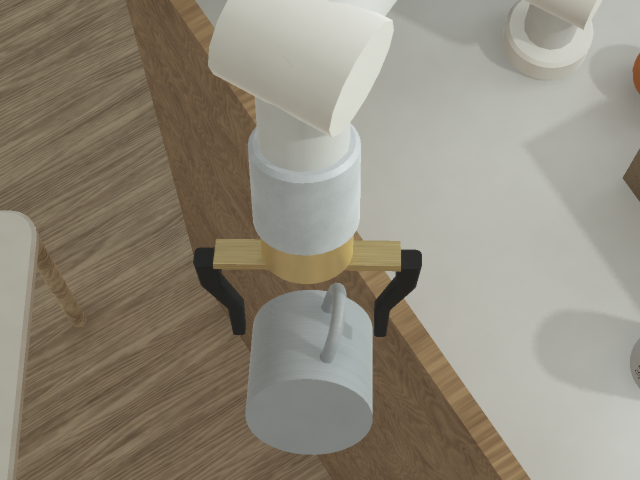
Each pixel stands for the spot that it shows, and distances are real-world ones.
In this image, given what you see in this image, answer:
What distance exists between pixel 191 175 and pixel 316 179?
96.9cm

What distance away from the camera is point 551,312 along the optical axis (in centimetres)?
128.3

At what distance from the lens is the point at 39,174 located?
7.703 ft

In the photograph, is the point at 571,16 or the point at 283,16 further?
the point at 571,16

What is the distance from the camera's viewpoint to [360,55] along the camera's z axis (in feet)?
2.20

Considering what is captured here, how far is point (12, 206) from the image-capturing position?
2325 mm

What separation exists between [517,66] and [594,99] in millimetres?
91

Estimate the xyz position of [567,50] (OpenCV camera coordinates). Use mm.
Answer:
(267, -205, 1350)

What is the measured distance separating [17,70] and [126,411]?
28.15 inches

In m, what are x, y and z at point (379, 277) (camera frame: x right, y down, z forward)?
(0.052, 0.033, 1.090)

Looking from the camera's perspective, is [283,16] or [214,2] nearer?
[283,16]

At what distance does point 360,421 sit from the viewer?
2.933ft

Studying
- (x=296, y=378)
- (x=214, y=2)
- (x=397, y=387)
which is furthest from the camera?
(x=214, y=2)

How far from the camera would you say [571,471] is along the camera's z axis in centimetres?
122.6

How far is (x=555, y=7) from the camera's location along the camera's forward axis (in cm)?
125.8

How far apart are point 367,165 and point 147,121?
3.688 feet

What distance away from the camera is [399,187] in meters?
1.33
